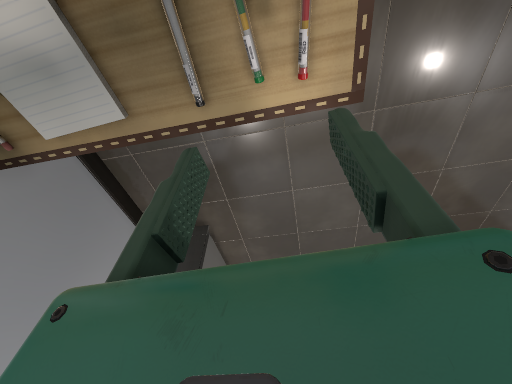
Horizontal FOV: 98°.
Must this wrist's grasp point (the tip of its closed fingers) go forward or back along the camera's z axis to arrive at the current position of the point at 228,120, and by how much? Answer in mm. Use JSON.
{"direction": "forward", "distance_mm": 103}

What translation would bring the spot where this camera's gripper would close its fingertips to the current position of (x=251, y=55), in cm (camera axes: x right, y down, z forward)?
(-0.8, -8.9, 5.4)

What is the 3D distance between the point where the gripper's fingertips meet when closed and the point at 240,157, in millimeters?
1037

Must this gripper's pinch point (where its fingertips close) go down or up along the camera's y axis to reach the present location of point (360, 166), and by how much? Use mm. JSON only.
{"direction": "down", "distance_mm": 22}

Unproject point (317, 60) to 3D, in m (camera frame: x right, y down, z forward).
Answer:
(0.057, -0.122, 0.206)

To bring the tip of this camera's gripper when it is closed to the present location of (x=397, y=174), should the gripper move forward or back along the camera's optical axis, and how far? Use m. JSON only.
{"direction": "back", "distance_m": 0.069}

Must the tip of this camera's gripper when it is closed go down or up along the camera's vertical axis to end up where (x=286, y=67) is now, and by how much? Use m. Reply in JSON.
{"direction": "up", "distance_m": 0.086}

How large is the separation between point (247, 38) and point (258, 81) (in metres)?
0.04

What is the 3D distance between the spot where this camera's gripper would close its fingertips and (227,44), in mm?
119

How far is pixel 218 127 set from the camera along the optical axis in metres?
0.25

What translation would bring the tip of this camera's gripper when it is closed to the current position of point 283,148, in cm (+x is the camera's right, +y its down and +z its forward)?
(13.5, -18.9, 98.4)

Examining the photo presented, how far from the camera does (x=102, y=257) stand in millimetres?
1123

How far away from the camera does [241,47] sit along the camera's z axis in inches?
7.89

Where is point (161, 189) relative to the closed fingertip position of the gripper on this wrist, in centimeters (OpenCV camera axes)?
(-5.2, 3.1, -3.1)

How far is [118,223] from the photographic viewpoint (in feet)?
4.13

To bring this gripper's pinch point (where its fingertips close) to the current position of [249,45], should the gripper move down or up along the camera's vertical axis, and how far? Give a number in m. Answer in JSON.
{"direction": "up", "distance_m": 0.094}

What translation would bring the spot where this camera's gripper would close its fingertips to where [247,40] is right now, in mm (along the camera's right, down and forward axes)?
(-12, -97, 46)

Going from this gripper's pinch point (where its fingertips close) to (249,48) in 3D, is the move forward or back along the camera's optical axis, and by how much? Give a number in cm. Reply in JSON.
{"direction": "forward", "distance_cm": 5.0}
